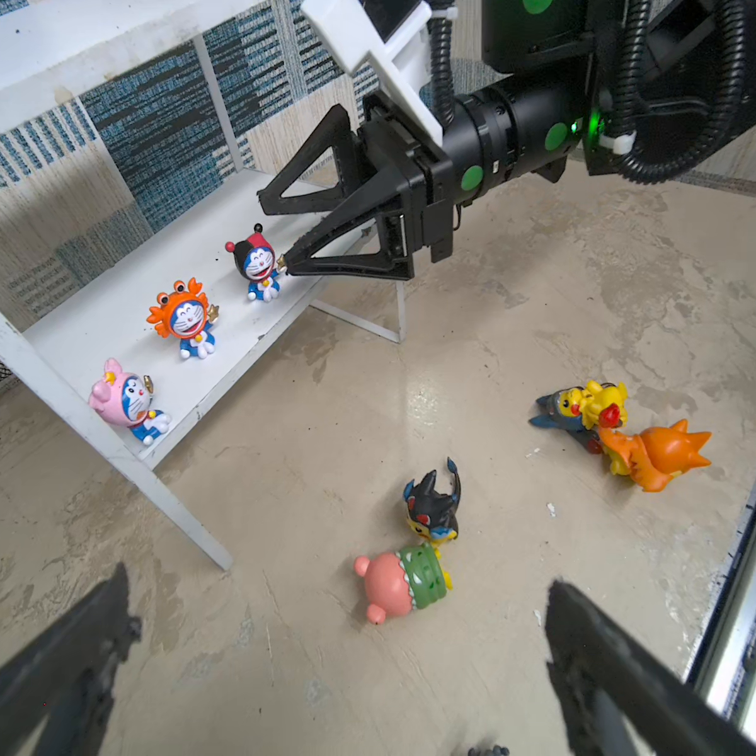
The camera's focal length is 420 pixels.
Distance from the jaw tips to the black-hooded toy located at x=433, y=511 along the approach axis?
Approximately 17.1 cm.
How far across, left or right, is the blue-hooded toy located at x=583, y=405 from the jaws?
Right 21.4 cm.
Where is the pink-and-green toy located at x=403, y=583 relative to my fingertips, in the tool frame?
Right 4.8 cm; down 17.9 cm; forward 14.3 cm.
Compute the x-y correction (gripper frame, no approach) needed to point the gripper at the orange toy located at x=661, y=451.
Right 25.6 cm; down 11.7 cm.
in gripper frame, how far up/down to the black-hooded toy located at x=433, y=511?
Down 14.2 cm.
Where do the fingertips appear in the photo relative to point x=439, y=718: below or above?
Above.
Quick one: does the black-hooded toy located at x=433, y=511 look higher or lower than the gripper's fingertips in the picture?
Higher.
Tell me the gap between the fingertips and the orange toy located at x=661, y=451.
Approximately 34.6 cm.
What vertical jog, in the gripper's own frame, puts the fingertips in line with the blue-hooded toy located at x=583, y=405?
Down 10.5 cm.
